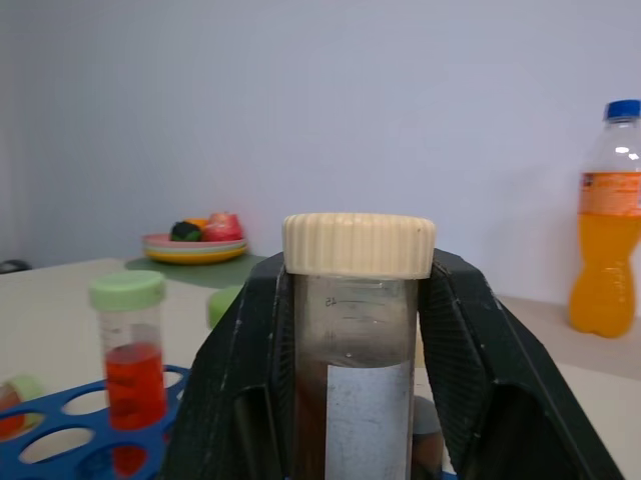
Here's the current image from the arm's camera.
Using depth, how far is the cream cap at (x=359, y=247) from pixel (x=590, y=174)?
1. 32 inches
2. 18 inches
2.

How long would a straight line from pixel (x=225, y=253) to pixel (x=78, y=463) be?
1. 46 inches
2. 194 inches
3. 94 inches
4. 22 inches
4.

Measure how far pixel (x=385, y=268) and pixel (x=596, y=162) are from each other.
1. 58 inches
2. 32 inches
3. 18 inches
3.

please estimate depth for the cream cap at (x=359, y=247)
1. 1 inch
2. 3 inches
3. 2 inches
2.

